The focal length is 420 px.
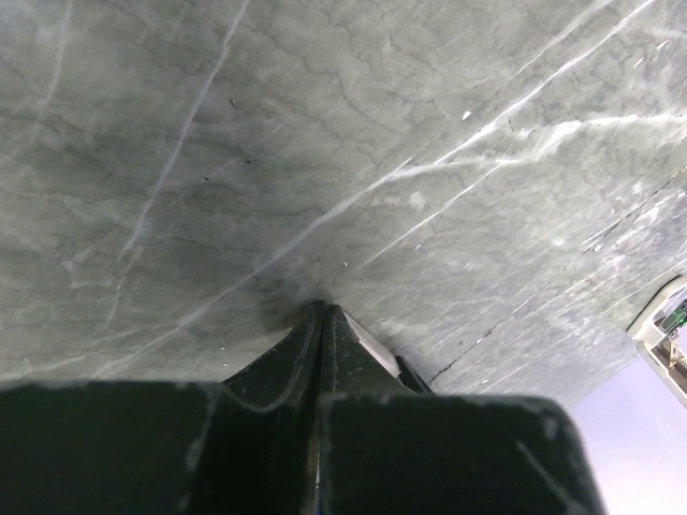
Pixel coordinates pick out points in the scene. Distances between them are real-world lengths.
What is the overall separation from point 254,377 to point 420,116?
0.076 meters

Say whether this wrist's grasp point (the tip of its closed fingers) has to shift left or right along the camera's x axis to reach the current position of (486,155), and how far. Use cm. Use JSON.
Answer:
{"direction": "right", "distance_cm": 5.1}

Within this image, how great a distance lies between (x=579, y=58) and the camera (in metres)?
0.120

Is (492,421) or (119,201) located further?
(119,201)

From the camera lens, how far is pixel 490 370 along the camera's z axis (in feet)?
1.032

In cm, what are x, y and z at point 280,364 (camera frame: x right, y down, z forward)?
(-1.3, 2.2, 8.9)

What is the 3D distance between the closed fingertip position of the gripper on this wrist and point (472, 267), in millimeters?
72

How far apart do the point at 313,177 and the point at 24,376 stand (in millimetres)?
93

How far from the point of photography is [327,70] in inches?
3.47

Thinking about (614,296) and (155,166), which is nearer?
(155,166)

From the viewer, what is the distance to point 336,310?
0.132 metres

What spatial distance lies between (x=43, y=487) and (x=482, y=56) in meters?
0.114

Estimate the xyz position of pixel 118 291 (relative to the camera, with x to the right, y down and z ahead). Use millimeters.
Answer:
(-56, 8, 105)

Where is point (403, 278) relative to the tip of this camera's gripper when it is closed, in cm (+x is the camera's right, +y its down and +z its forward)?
(2.9, -1.1, 1.3)

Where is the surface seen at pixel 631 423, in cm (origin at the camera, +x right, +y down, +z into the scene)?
(48.9, 27.5, 70.1)

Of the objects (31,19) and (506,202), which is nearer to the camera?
(31,19)

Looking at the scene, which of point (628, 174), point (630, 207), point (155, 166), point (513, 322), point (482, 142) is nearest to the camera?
point (155, 166)

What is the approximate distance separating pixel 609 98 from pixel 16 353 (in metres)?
0.191

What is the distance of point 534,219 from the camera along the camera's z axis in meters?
0.176

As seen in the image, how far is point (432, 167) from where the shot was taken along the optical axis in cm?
12.5

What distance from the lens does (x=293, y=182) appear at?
0.346 feet

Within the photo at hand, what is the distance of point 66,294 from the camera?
98mm

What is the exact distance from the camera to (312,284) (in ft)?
0.456

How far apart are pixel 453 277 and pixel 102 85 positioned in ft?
0.476

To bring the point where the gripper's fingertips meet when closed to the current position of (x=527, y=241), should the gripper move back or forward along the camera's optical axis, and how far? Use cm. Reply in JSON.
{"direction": "forward", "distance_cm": 3.9}

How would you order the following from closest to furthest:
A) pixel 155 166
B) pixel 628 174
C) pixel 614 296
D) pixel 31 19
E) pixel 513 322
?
pixel 31 19 → pixel 155 166 → pixel 628 174 → pixel 513 322 → pixel 614 296
